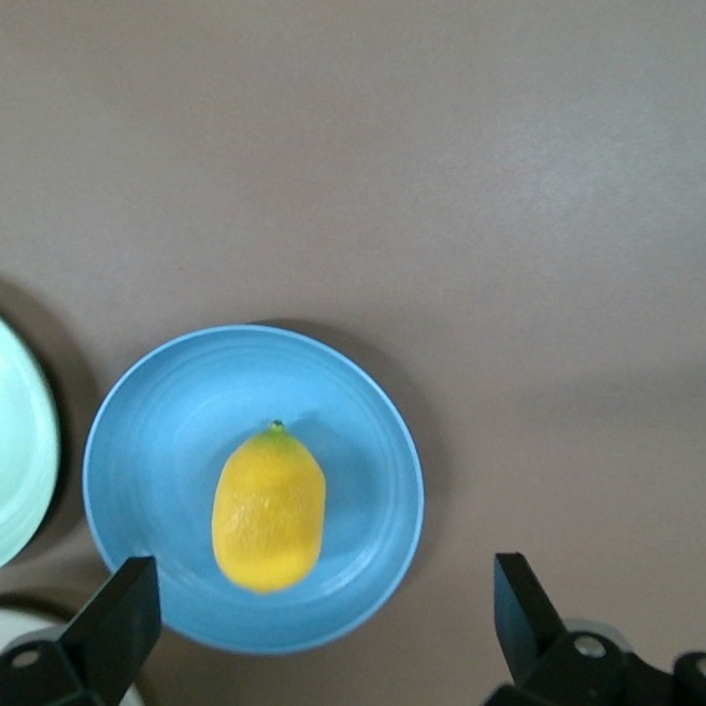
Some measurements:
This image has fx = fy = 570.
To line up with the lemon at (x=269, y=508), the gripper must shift left.
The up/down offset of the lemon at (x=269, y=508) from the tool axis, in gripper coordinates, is 3.1 cm down.
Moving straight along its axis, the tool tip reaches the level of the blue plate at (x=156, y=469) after 17.4 cm.
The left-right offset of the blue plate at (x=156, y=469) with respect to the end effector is 11.2 cm to the left.
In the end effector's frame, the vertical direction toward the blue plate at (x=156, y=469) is down.
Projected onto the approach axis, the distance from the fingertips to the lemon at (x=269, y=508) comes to 11.9 cm.
